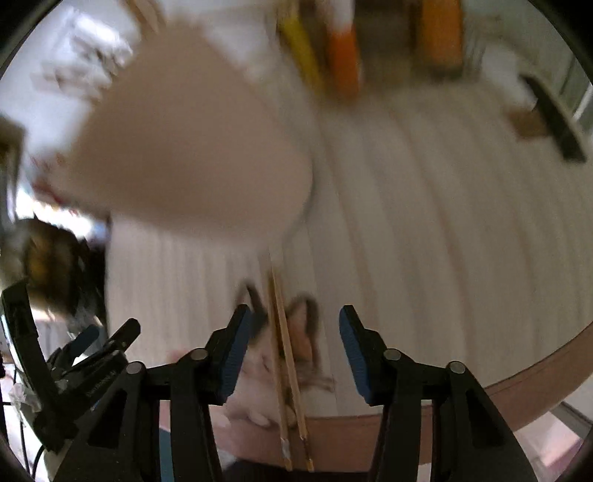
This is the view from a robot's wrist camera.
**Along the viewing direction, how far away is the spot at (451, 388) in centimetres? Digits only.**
5.3

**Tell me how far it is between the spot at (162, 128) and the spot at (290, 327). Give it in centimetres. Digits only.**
19.7

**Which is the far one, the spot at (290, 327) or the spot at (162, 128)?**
spot at (290, 327)

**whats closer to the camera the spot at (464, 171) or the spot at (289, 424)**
spot at (464, 171)

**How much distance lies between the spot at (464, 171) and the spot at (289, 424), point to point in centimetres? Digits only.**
32.0

